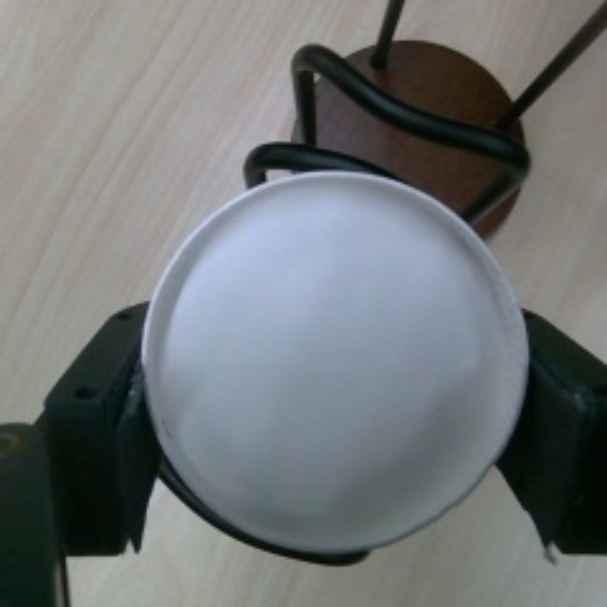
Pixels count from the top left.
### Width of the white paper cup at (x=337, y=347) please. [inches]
The white paper cup at (x=337, y=347): about 2.2 in.

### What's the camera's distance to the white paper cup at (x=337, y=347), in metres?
Around 0.082 m.

